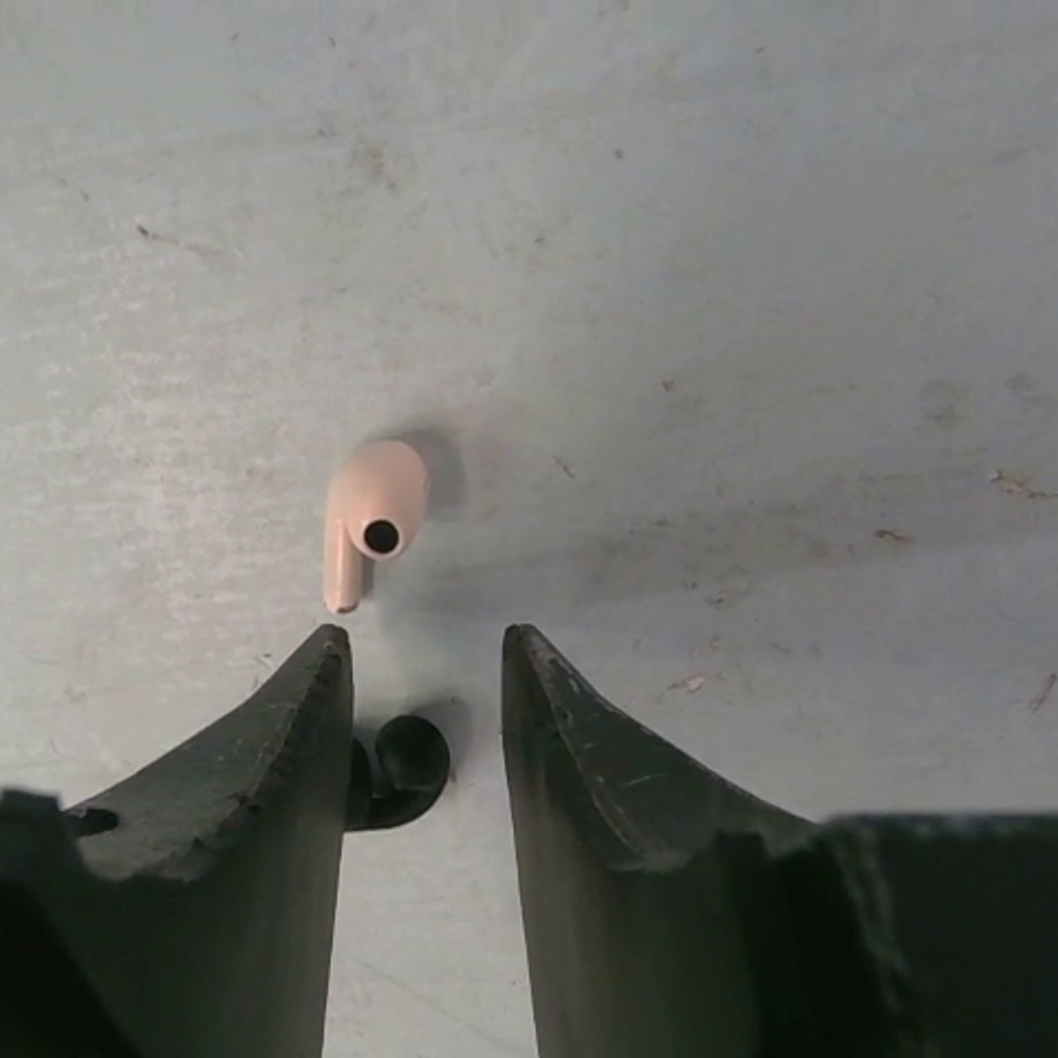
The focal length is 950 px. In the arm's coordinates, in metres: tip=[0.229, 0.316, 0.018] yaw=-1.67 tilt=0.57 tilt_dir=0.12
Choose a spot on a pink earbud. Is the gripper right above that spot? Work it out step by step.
Pink earbud: at (373, 512)
Going straight down, the gripper lands at: (432, 614)
Error right in the picture ≈ -0.007 m
Error up in the picture ≈ 0.022 m
Picture right, in the arm's axes = (cos(yaw), sin(yaw)) = (cos(-1.67), sin(-1.67)) = (-0.099, -0.995)
Picture up, in the arm's axes = (-sin(yaw), cos(yaw)) = (0.995, -0.099)
Move = error right · picture right + error up · picture up = -0.007 · (-0.099, -0.995) + 0.022 · (0.995, -0.099) = (0.023, 0.005) m
Goal = tip + move = (0.229, 0.316) + (0.023, 0.005) = (0.252, 0.321) m
Length of the move = √(0.023² + 0.005²) = 0.024 m
Lined up (within 0.02 m)? 0.024 ≥ 0.02, so no
